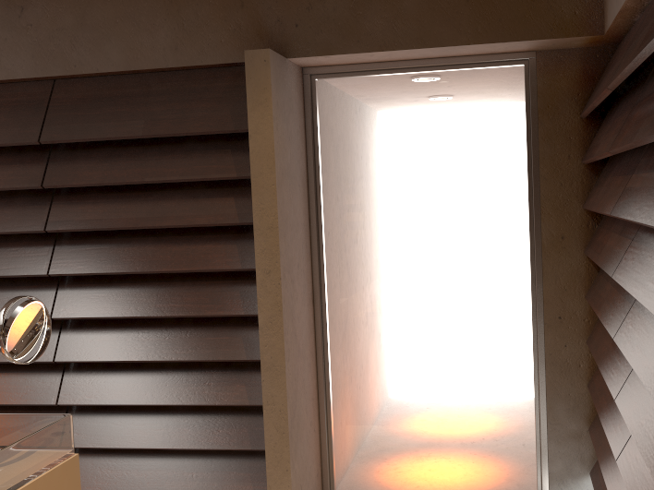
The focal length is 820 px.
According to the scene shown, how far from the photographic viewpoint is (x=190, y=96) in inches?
137

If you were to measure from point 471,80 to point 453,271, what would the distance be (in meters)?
0.83

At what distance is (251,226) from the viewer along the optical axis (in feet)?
11.4

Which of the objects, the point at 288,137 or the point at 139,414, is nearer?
the point at 288,137

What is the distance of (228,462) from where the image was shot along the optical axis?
3.53m

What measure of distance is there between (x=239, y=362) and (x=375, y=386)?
623 millimetres

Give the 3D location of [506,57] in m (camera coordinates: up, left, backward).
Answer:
(0.79, -0.76, -3.42)

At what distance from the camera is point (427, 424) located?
11.9ft

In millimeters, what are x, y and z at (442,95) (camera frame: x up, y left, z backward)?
(646, -497, -3518)

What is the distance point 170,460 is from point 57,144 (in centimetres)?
146

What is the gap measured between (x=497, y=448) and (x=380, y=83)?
5.52ft

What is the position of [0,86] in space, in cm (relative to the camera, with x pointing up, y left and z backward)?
(71, 146, -375)

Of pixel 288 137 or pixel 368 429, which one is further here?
pixel 368 429

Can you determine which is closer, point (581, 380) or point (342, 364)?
point (581, 380)

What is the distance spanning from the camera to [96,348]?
11.8 feet

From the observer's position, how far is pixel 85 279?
365 centimetres

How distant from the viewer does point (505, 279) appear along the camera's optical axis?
3511mm

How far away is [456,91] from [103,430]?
212 cm

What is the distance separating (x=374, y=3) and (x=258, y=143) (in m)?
0.74

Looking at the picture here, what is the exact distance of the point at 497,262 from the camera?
3513mm

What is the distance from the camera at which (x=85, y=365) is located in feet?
12.0

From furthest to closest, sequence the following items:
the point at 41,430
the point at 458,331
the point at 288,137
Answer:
the point at 458,331
the point at 288,137
the point at 41,430

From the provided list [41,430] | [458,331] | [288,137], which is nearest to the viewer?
[41,430]
